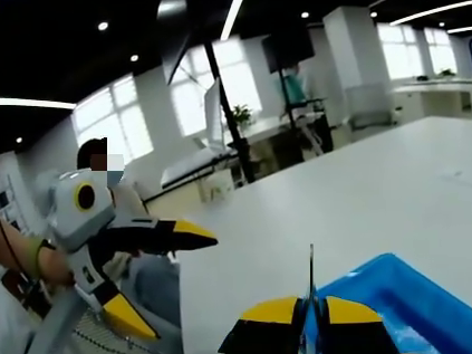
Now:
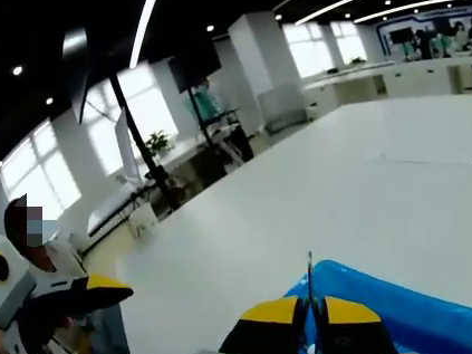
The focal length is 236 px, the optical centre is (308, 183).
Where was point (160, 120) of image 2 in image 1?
[246, 94]
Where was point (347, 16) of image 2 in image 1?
[441, 24]
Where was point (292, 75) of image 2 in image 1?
[382, 75]
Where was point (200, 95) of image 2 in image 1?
[290, 78]
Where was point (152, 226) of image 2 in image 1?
[227, 191]
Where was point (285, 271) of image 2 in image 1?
[344, 258]
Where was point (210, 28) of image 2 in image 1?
[305, 14]
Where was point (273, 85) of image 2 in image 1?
[362, 81]
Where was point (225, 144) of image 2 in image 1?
[308, 130]
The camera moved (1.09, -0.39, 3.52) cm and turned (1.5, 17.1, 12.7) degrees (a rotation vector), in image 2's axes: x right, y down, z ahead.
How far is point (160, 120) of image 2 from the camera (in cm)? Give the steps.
Match in image 1: (246, 94)
Lens distortion: too large to triangulate
Estimated depth: about 347.3 cm
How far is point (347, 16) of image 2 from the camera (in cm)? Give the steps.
Match in image 1: (441, 24)
Lens distortion: too large to triangulate
Estimated depth: about 518.8 cm
